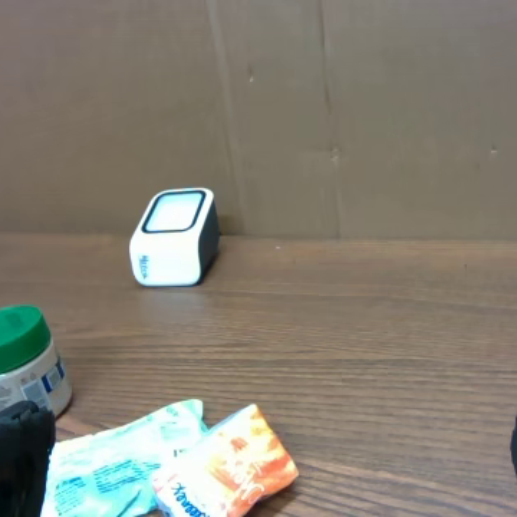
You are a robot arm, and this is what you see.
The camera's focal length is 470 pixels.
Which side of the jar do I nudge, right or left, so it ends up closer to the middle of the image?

left

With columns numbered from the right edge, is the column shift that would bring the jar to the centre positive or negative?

negative

